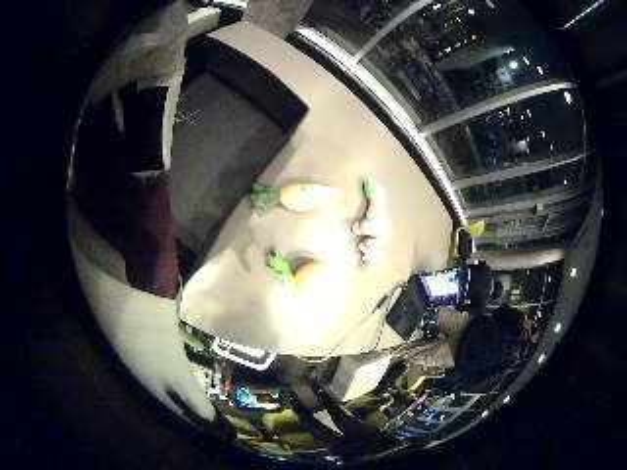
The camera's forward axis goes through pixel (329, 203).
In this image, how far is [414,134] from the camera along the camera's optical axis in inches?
63.32

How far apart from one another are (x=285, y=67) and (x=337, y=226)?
0.58 m

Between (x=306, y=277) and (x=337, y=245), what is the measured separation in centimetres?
15.2

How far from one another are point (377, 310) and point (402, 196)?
1.586 feet

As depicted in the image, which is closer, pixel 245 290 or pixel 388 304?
pixel 245 290

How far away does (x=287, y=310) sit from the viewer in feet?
1.01

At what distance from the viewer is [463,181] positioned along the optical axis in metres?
2.02

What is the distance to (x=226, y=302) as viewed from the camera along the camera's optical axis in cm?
23.9

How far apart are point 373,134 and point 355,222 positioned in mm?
376

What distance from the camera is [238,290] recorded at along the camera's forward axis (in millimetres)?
261

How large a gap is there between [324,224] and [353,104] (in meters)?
0.49

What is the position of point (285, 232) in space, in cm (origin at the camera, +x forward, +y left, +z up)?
(34.5, 11.7, -8.8)

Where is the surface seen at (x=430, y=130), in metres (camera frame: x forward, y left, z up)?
(1.627, -1.306, 0.882)

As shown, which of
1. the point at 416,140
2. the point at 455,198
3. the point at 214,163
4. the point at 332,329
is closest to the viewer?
the point at 214,163

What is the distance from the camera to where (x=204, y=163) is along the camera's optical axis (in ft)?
0.84

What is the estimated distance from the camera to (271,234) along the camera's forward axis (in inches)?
12.89

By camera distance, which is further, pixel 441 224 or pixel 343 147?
pixel 441 224

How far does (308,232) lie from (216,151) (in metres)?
0.30

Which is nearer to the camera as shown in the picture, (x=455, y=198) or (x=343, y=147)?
(x=343, y=147)

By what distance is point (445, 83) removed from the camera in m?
1.49

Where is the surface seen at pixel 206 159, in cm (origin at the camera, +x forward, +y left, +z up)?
(26.0, 28.5, 8.3)

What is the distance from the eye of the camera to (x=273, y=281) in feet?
1.01

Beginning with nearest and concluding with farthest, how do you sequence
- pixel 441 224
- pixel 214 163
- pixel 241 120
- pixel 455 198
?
pixel 214 163 < pixel 241 120 < pixel 441 224 < pixel 455 198
